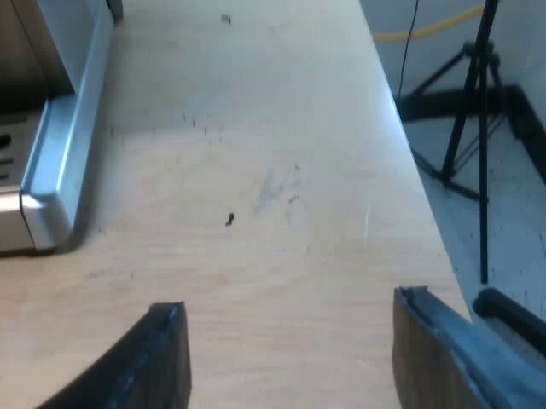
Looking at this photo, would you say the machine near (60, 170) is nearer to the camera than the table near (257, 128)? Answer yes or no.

yes

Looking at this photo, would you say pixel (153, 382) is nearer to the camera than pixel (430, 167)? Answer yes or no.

yes

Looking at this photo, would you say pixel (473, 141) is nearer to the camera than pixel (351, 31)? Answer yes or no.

no

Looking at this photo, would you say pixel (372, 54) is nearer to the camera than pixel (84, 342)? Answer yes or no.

no

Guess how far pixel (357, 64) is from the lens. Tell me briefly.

Looks like 21.6 inches.

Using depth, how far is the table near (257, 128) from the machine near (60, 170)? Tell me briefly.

Close to 7.1 inches.

